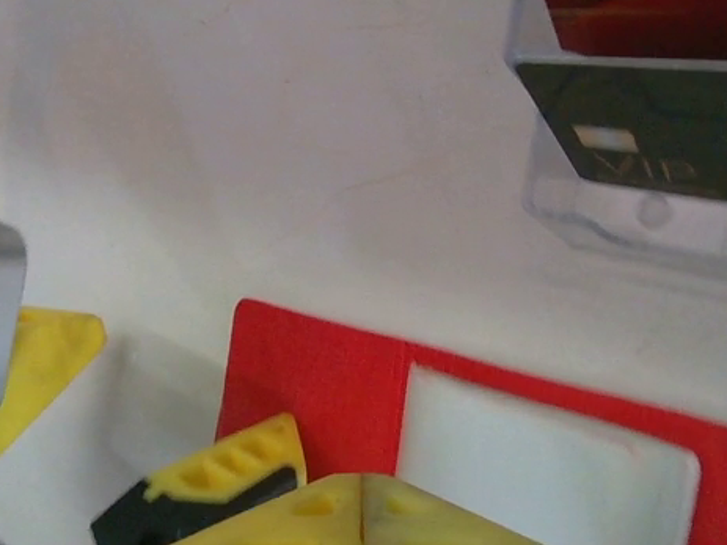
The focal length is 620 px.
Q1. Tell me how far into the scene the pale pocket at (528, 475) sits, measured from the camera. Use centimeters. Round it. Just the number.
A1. 16

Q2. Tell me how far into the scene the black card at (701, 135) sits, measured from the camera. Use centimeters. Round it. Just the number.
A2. 11

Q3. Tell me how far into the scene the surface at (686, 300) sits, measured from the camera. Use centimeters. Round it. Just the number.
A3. 14

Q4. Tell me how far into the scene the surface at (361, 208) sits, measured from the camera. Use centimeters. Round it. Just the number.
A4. 19

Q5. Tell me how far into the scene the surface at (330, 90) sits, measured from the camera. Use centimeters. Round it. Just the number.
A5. 19

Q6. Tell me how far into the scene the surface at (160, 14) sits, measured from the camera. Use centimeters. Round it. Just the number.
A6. 24

